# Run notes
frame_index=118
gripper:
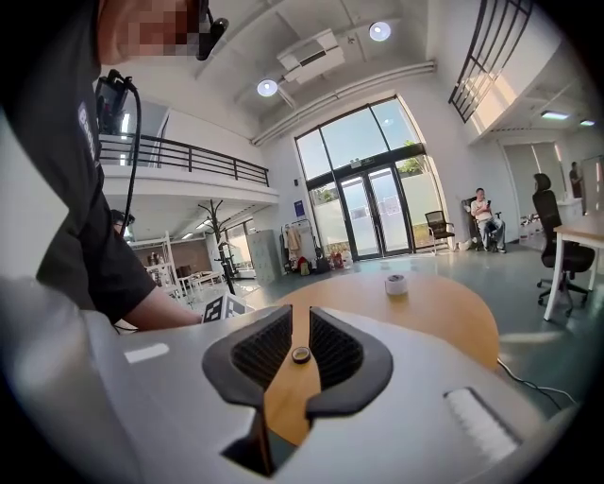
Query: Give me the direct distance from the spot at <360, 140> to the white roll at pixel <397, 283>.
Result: About 4.3 meters apart.
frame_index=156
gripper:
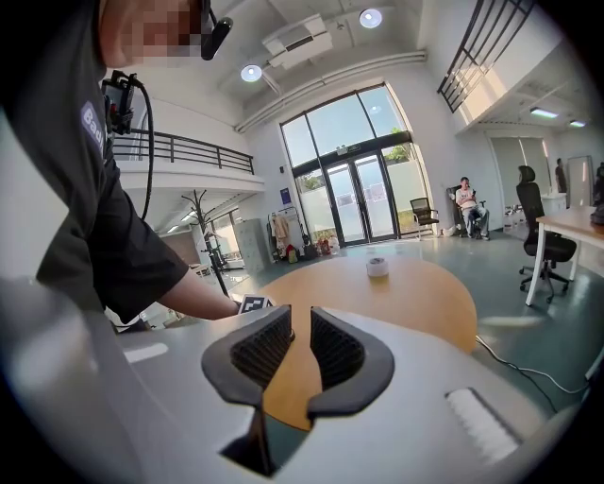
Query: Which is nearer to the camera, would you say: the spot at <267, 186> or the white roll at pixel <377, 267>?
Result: Going with the white roll at pixel <377, 267>.
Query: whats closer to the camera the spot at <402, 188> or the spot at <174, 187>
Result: The spot at <174, 187>.
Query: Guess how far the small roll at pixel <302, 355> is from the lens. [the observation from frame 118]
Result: It's roughly 0.4 meters from the lens.
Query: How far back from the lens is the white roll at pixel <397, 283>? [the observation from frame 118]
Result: Close to 0.6 meters.
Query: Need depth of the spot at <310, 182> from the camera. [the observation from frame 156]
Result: Roughly 4.1 meters.
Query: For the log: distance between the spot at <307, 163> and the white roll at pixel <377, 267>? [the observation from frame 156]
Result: My estimate is 4.1 meters.
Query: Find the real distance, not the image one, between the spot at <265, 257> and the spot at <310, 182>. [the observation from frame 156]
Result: Looks like 2.8 meters.
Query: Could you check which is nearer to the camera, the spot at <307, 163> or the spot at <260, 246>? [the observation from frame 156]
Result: Looks like the spot at <307, 163>.
